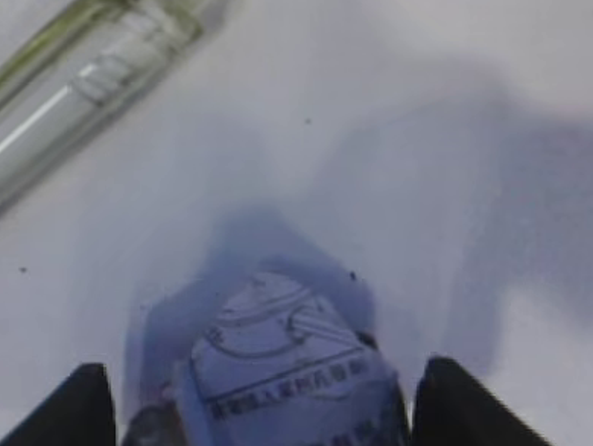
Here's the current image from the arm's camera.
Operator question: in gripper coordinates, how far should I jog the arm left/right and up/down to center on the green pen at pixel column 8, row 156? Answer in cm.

Left by 3.7 cm / up by 3.7 cm.

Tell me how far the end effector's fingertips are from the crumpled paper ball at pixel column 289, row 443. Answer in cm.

1.4 cm.

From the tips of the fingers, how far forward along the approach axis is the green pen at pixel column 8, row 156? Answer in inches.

0.3 in.

